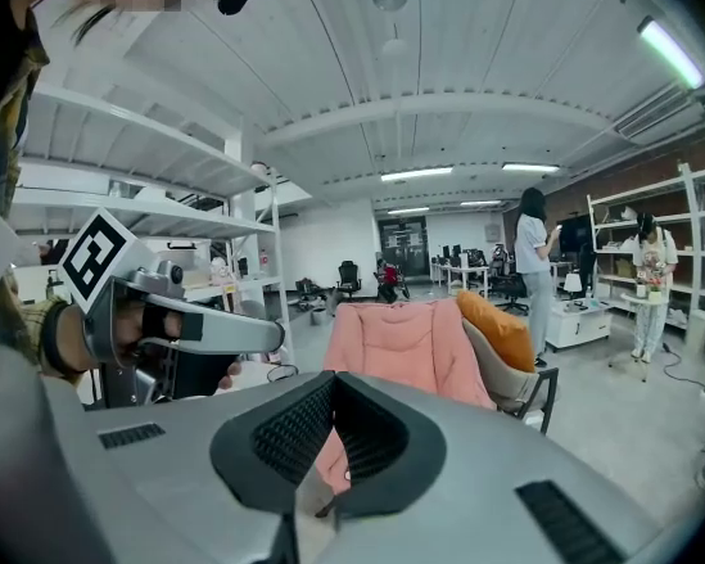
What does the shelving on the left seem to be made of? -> It seems to be made of white-painted metal.
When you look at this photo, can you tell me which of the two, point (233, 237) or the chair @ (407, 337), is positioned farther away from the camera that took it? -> point (233, 237)
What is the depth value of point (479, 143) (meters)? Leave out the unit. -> 2.56
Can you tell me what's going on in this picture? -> A wide-angle view over a gripper's dark jaws shows a bright white workshop or office with a pink padded chair in front, shelves on both sides, desks at the back and a few people around the room.
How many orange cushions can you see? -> One
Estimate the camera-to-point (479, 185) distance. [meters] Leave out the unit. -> 4.35
